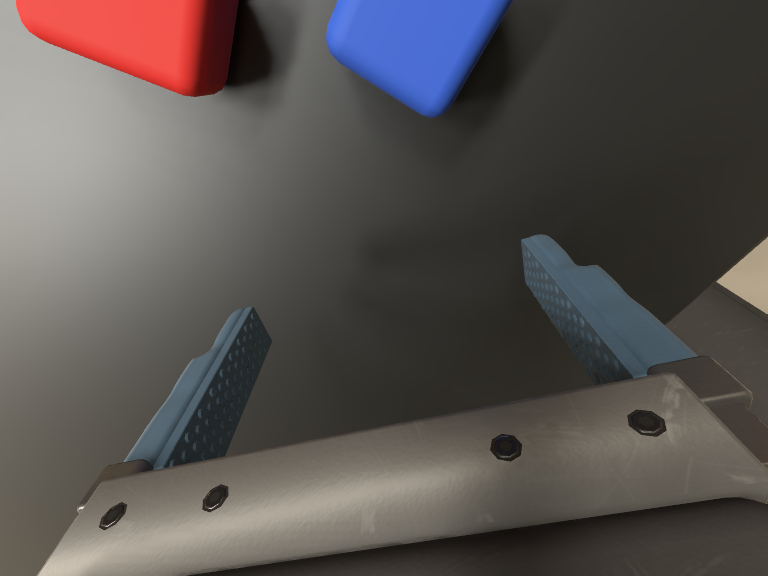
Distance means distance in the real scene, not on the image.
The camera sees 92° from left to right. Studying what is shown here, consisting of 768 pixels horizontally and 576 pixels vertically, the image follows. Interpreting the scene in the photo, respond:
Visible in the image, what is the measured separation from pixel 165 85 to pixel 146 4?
23 millimetres

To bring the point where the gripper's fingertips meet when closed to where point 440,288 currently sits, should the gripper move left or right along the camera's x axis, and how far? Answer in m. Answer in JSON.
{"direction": "right", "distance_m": 0.031}

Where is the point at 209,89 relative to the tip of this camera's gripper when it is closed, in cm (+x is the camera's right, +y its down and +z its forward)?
(-6.8, -7.9, -1.1)

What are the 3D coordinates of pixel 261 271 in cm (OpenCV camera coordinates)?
(-6.8, -0.9, 20.8)

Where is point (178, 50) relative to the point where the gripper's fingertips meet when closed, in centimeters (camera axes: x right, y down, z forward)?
(-7.1, -8.3, -2.8)

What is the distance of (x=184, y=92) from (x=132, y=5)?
0.03 metres

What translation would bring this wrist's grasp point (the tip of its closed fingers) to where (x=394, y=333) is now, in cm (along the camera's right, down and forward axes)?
(0.5, 2.6, 7.5)

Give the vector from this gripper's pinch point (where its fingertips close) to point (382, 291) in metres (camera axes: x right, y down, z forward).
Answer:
(-0.002, 0.000, 0.060)

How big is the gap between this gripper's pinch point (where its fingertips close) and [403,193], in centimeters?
5.9

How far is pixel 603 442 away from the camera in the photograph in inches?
2.15

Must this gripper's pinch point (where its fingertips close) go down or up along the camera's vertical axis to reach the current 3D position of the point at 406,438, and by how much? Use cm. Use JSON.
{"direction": "down", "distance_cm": 2.4}

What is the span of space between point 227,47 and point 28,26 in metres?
0.06

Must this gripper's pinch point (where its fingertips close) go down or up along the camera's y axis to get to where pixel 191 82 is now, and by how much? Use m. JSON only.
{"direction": "up", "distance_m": 0.076}

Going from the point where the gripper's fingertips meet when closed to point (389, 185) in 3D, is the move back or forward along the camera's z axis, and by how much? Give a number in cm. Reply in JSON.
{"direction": "forward", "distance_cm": 2.9}

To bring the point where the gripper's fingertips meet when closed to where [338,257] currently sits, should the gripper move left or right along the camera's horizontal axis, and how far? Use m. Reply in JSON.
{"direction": "left", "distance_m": 0.026}

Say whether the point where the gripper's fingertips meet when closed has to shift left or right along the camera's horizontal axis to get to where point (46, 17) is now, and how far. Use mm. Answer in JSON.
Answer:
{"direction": "left", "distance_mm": 112}

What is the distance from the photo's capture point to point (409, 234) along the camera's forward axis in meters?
0.20

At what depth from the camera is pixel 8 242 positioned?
7.82 inches

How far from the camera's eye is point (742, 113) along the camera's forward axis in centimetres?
16.8

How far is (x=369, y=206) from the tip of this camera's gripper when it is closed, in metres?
0.06
